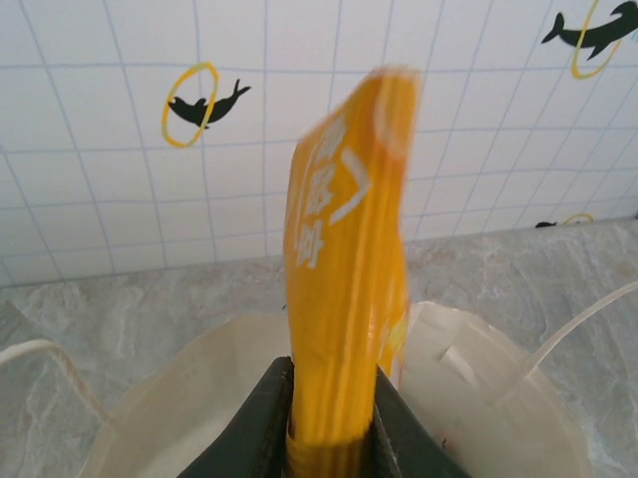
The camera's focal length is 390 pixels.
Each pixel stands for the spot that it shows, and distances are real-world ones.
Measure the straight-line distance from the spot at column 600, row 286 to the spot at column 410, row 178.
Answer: around 356 mm
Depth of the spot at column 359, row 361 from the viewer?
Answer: around 70 mm
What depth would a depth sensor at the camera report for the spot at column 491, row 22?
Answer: around 465 mm
